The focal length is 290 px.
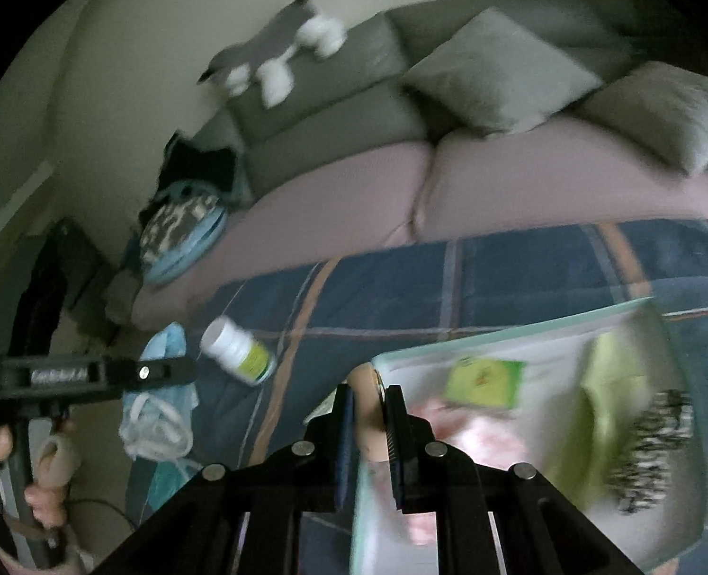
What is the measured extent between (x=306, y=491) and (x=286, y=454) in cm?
1.4

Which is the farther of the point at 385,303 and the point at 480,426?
the point at 385,303

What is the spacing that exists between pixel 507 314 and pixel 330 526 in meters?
0.269

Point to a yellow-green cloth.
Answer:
[611, 399]

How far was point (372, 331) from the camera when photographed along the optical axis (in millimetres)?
336

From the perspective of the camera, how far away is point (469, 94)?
0.544 m

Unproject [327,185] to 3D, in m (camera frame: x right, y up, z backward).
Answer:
(-0.076, 0.286, -0.782)

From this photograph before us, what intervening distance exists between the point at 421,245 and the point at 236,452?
381 millimetres

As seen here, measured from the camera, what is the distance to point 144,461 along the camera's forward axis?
0.358 m

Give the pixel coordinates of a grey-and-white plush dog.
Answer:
(275, 53)

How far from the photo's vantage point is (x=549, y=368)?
0.207 metres

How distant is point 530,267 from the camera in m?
0.289

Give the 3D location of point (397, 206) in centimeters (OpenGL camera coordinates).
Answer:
(8.6, 16.5, -56.6)

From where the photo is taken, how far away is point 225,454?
311 millimetres

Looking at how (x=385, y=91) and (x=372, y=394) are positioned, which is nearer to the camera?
(x=372, y=394)

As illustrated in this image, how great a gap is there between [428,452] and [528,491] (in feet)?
0.105

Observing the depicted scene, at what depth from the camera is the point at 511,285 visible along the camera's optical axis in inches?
11.26

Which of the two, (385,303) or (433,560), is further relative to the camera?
(385,303)

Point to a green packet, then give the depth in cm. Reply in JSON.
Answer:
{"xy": [485, 380], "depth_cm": 20.7}

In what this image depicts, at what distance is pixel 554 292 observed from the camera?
0.253m
